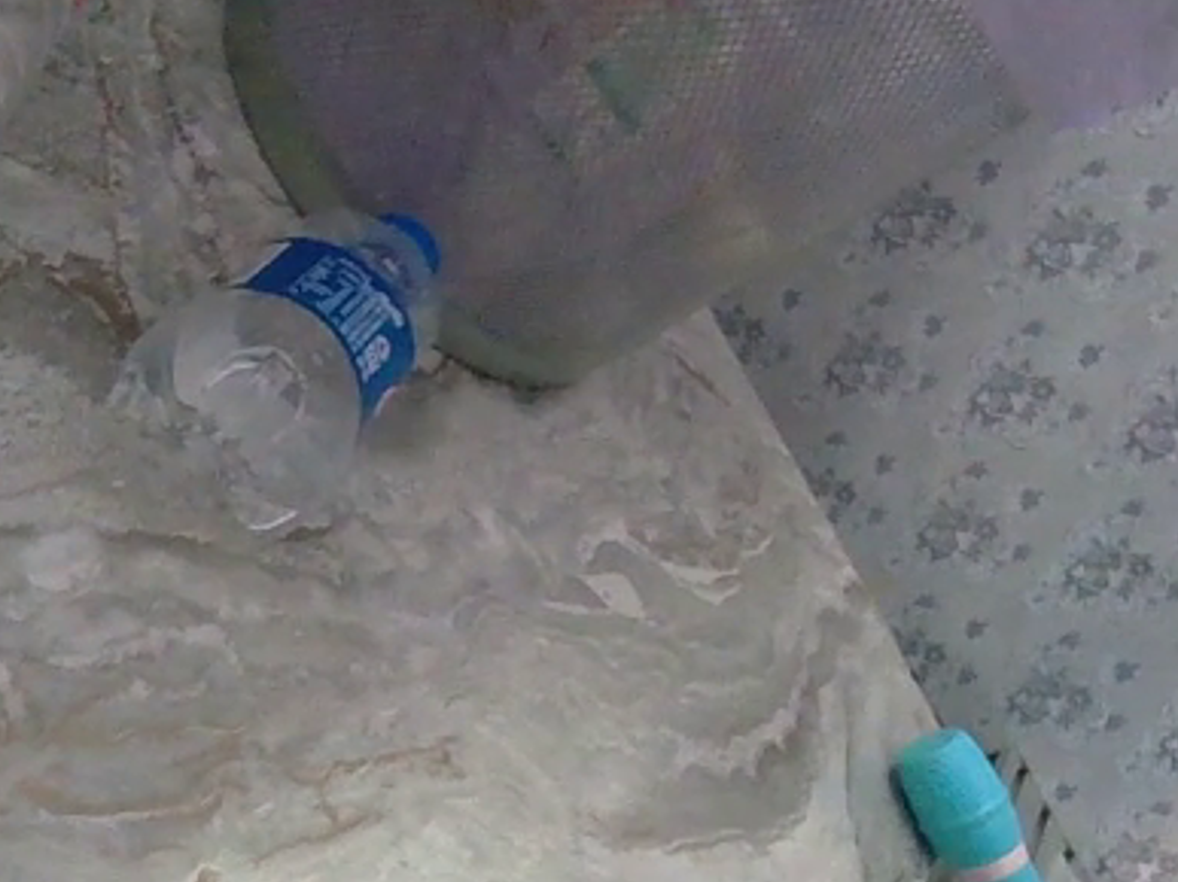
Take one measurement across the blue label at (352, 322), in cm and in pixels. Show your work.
True size ≈ 4.8 cm
Edges: (285, 250), (405, 379)
Size in pixels = √((405 − 285)² + (379 − 250)²) = 176 px
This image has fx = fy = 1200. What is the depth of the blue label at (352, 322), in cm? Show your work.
Distance from the camera = focal length × true size / size in pixels = 1200 × 4.8 / 176 = 32.7 cm
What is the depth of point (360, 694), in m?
0.353
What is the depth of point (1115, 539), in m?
0.677
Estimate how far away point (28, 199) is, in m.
0.334
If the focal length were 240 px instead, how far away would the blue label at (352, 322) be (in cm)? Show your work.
Distance from the camera = focal length × true size / size in pixels = 240 × 4.8 / 176 = 6.5 cm
